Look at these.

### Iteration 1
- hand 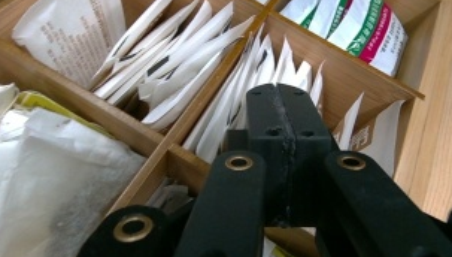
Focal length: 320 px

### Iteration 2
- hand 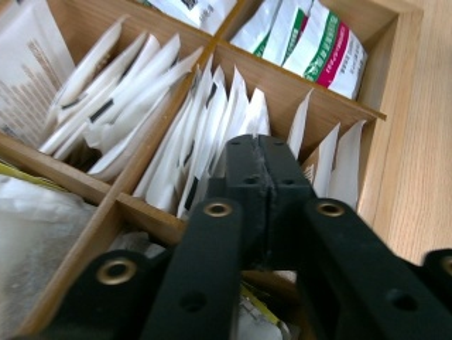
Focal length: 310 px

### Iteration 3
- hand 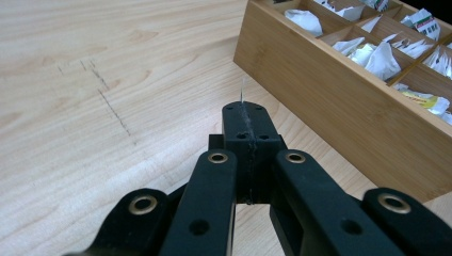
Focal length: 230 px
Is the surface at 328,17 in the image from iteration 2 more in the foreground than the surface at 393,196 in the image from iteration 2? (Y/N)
N
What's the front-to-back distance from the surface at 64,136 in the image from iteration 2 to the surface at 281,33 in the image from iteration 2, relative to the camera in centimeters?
My estimate is 3.7 centimeters.
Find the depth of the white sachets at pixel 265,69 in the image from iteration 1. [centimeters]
11.7 centimeters, roughly.
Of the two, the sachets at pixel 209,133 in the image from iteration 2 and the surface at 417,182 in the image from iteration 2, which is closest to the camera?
That's the sachets at pixel 209,133 in the image from iteration 2.
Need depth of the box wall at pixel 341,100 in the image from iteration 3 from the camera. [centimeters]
I'd say 19.9 centimeters.
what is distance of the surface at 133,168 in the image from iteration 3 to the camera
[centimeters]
I'd estimate 17.6 centimeters.
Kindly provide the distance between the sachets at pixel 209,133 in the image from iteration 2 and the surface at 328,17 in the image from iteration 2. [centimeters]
Approximately 10.2 centimeters.
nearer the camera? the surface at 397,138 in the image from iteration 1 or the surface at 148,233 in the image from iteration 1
The surface at 148,233 in the image from iteration 1 is nearer.
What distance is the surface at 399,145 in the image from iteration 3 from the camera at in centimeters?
It's 17.7 centimeters away.
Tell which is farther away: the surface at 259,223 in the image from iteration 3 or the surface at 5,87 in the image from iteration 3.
That's the surface at 5,87 in the image from iteration 3.
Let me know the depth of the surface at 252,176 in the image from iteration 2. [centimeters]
The camera is 8.4 centimeters from the surface at 252,176 in the image from iteration 2.
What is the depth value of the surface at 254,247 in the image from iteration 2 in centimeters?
The surface at 254,247 in the image from iteration 2 sits about 8.3 centimeters away.
